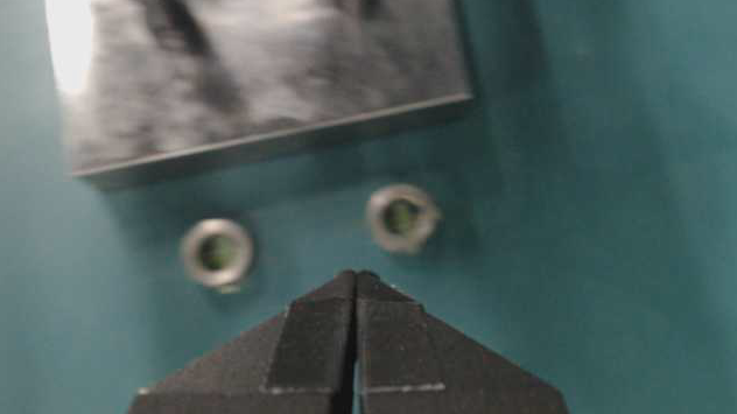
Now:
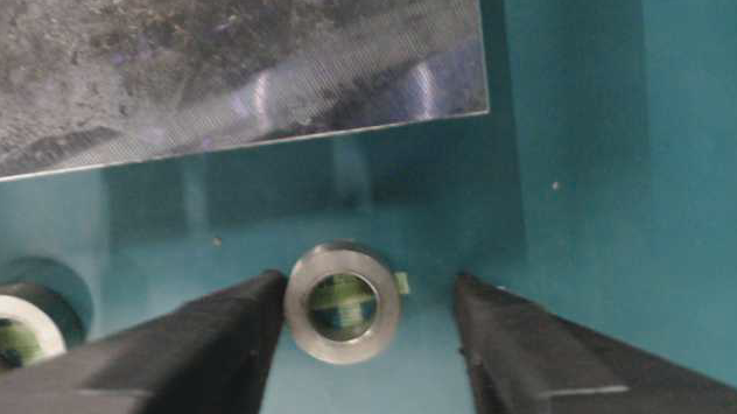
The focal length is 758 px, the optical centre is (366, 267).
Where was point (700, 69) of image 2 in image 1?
[590, 73]
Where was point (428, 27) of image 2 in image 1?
[439, 40]
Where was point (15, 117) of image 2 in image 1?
[245, 94]
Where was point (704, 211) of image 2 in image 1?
[609, 145]
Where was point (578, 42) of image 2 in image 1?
[522, 65]
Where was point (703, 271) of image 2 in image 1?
[616, 179]
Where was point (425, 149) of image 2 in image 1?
[447, 123]
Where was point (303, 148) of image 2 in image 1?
[382, 126]
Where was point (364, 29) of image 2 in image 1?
[409, 43]
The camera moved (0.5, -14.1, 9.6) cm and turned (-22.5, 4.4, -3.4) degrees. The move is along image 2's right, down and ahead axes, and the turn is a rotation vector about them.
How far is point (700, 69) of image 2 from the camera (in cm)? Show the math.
In image 1: (590, 73)
Lens distortion: small
Corrected for the turn = (590, 73) rotated by (22.5, -4.4, 3.4) degrees = (589, -275)
Disparity in y = -275 - 69 = -344 px
Pixels from centre = -275 - 267 = -542 px
Depth = (focal length * move down - pixels from centre * move ahead) / disparity = (758 * (-14.1) - (-542) * 9.6) / (-344) = (-10687.8 - (-5203.2)) / (-344) = -5484.6 / (-344) = 15.9 cm
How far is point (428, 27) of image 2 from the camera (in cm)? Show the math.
In image 1: (439, 40)
Lens distortion: small
Corrected for the turn = (439, 40) rotated by (22.5, -4.4, 3.4) degrees = (417, -343)
Disparity in y = -343 - 27 = -370 px
Pixels from centre = -343 - 267 = -610 px
Depth = (focal length * move down - pixels from centre * move ahead) / disparity = (758 * (-14.1) - (-610) * 9.6) / (-370) = (-10687.8 - (-5856)) / (-370) = -4831.8 / (-370) = 13.1 cm
